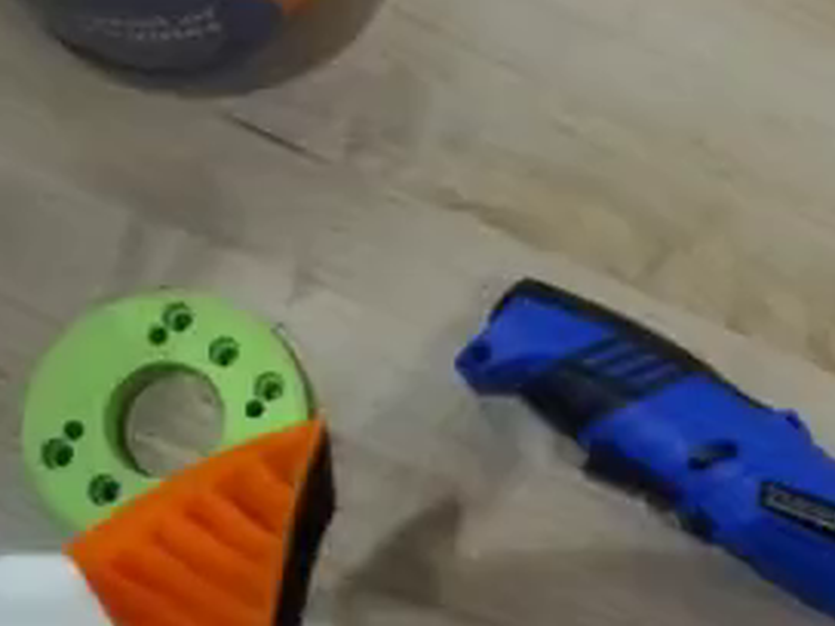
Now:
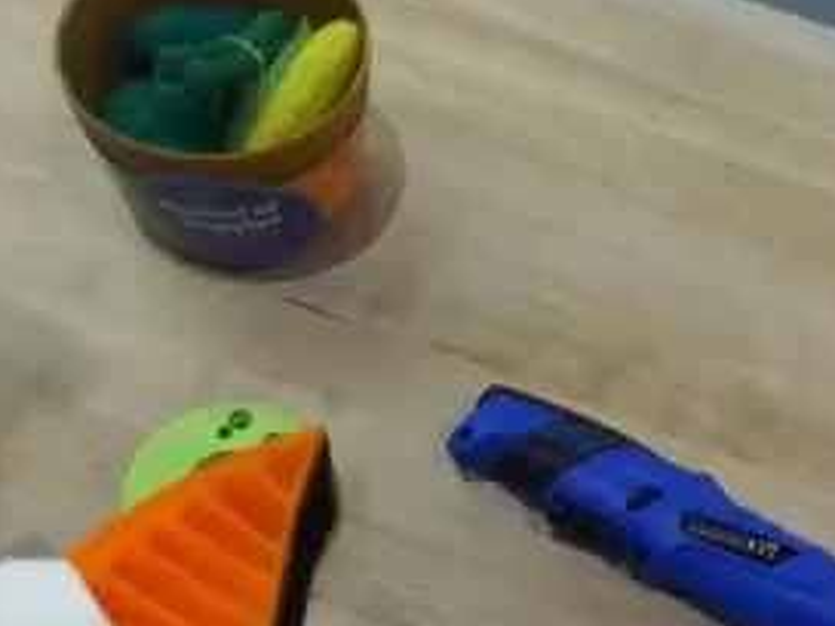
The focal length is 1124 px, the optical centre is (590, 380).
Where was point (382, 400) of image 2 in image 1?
[369, 278]
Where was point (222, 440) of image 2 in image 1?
[157, 345]
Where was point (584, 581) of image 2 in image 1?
[626, 533]
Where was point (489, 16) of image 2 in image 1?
out of view
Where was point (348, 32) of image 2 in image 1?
out of view
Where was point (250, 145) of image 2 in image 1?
out of view
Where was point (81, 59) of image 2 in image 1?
out of view
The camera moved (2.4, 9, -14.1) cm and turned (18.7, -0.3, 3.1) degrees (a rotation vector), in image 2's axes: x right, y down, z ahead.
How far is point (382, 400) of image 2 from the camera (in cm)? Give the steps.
In image 1: (369, 278)
Lens distortion: small
Corrected for the turn = (369, 278) rotated by (-18.7, 0.3, -3.1) degrees = (374, 662)
Shift in y = 662 - 400 = 262 px
Pixels from centre = 662 - 380 = 282 px
Depth = (focal length * move down - pixels from centre * move ahead) / shift = (1124 * 9 - 282 * (-14.1)) / 262 = (10116 - (-3976.2)) / 262 = 14092.2 / 262 = 53.8 cm
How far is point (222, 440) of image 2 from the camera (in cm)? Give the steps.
In image 1: (157, 345)
Lens distortion: small
Corrected for the turn = (157, 345) rotated by (-18.7, 0.3, -3.1) degrees = (152, 746)
Shift in y = 746 - 440 = 306 px
Pixels from centre = 746 - 380 = 366 px
Depth = (focal length * move down - pixels from centre * move ahead) / shift = (1124 * 9 - 366 * (-14.1)) / 306 = (10116 - (-5160.6)) / 306 = 15276.6 / 306 = 49.9 cm
